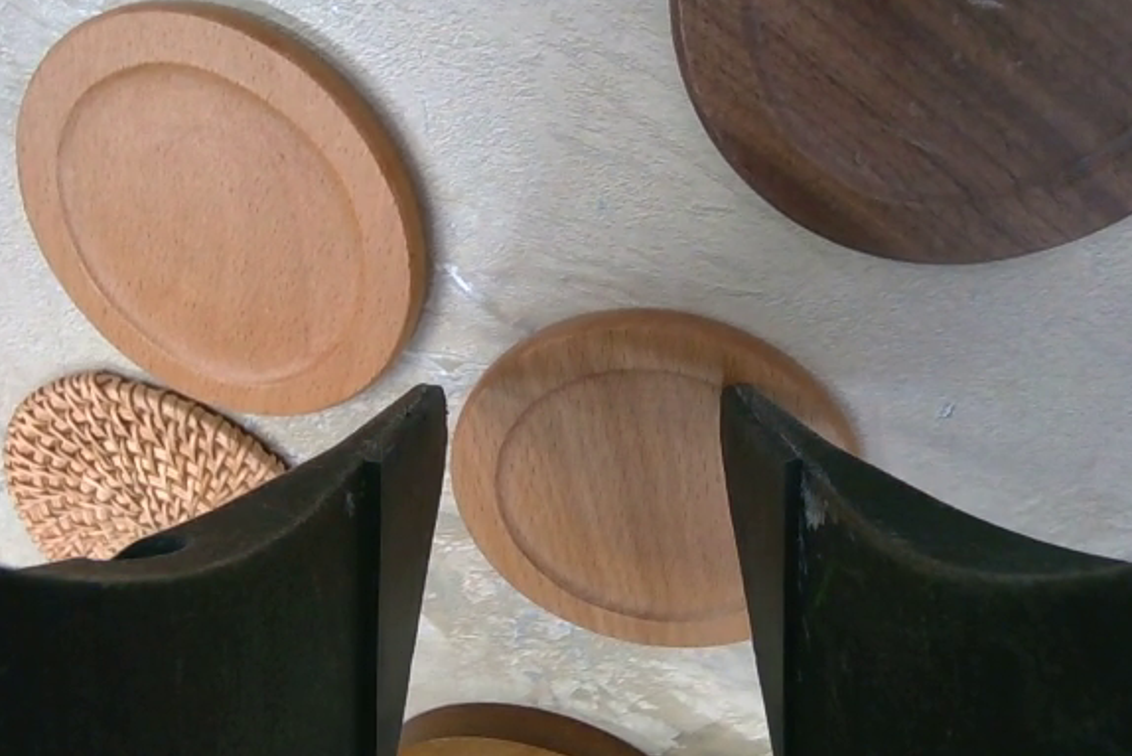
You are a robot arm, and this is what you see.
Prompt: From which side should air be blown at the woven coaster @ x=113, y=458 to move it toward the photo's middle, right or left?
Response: Left.

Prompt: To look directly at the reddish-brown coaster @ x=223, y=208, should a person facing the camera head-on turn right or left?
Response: Right.

